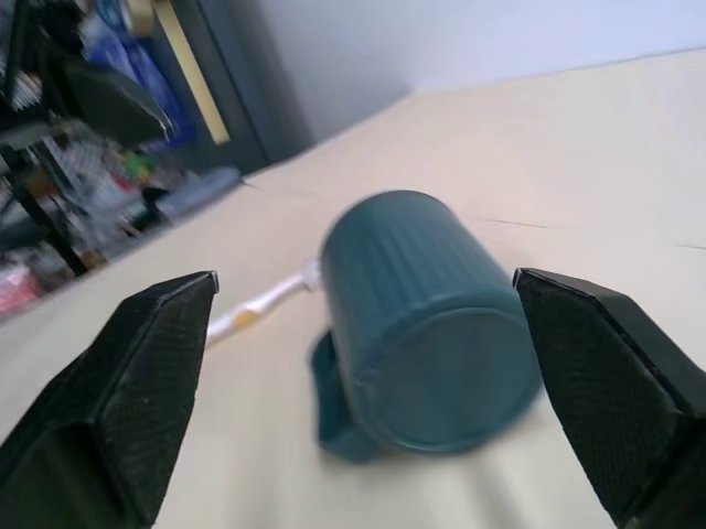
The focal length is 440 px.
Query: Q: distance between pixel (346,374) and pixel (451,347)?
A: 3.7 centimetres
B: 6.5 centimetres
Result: A: 3.7 centimetres
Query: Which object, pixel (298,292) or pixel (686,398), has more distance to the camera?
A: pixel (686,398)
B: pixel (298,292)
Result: B: pixel (298,292)
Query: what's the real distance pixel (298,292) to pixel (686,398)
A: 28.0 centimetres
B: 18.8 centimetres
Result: A: 28.0 centimetres
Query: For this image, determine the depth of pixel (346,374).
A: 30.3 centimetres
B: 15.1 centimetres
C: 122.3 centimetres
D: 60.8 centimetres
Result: B: 15.1 centimetres
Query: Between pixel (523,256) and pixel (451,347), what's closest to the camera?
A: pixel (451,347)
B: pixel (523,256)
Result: A: pixel (451,347)
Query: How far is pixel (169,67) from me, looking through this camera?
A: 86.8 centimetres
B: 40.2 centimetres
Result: A: 86.8 centimetres
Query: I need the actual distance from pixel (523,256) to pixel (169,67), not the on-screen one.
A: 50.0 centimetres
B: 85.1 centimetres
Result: B: 85.1 centimetres
